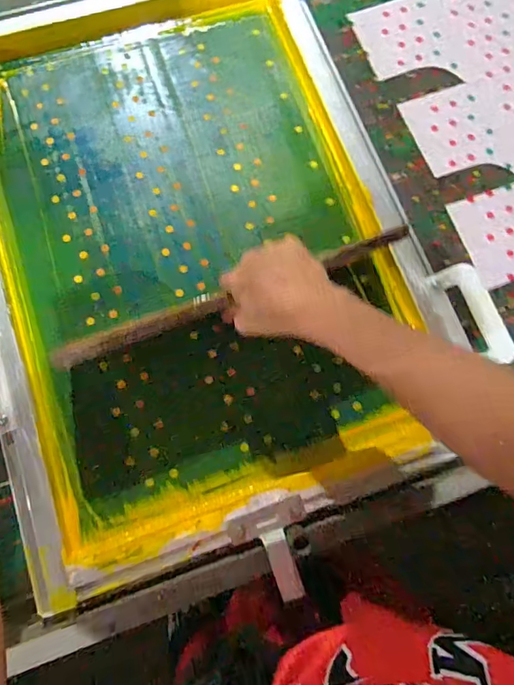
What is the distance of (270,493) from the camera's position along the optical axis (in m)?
0.53

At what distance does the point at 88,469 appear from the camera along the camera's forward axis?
21.04 inches

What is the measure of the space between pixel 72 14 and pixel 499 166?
64.0cm

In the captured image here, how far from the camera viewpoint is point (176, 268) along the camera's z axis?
59.0 cm

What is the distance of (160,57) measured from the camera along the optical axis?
25.24 inches

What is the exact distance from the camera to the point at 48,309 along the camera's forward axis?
1.819ft

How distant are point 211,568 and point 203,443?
133 mm

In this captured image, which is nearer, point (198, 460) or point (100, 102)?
point (198, 460)

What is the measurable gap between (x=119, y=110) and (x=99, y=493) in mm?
490

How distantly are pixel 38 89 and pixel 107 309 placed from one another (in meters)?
0.34

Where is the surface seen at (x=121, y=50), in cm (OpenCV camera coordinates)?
(-19.5, -41.8, 63.8)

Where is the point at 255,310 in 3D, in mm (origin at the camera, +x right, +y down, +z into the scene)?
(-3, -31, 453)

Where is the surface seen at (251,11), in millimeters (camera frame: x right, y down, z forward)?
(-10, -483, 661)

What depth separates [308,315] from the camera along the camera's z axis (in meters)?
0.45

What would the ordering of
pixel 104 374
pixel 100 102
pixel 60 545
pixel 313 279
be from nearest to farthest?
1. pixel 313 279
2. pixel 60 545
3. pixel 104 374
4. pixel 100 102

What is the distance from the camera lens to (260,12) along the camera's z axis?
0.66 metres

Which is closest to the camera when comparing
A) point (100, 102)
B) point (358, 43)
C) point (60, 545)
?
point (60, 545)

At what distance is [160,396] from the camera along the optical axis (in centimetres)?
56.1

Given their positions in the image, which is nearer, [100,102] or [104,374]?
[104,374]

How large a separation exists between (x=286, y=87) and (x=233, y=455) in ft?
1.62

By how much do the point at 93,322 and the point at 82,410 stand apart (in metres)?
0.10

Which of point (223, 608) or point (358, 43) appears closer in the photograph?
point (223, 608)

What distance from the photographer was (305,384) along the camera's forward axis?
57.9 centimetres
